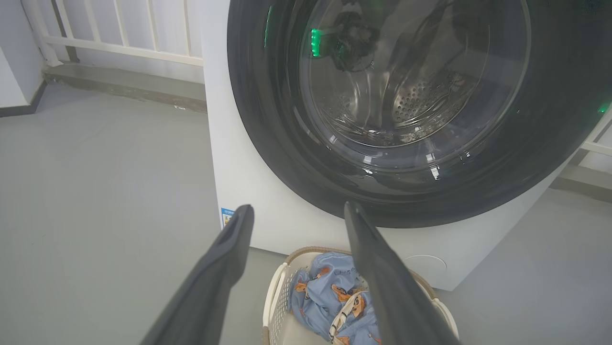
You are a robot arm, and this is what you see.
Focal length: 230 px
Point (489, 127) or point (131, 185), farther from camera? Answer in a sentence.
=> Point (131, 185) is farther.
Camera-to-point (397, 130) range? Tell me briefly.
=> 0.407 m or so.
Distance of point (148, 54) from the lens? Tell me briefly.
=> Close to 1.206 m.
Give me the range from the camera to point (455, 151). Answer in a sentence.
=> It's about 0.370 m away.
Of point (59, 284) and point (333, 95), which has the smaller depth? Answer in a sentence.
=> Point (333, 95) is closer.
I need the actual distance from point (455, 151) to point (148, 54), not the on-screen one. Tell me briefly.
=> Roughly 1.492 m in a straight line.
